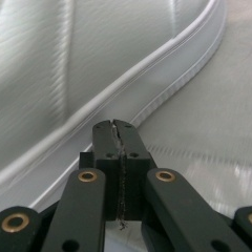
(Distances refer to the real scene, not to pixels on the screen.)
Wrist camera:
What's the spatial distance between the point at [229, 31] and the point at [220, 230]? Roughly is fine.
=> Approx. 6 inches
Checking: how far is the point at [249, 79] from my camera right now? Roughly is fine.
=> Approx. 5 inches
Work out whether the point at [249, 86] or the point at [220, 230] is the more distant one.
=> The point at [249, 86]
